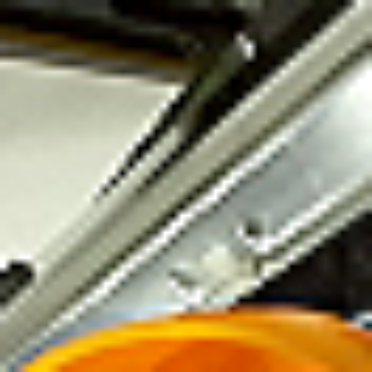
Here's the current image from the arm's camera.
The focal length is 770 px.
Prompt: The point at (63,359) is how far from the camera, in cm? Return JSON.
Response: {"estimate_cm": 13.8}

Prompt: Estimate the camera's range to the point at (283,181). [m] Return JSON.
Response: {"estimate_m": 0.272}

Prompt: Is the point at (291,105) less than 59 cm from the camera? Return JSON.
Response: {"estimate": true}

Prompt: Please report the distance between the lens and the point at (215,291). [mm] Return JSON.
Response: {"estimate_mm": 336}

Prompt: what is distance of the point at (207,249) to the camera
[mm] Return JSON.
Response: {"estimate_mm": 306}

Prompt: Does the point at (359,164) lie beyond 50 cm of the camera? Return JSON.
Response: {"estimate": false}

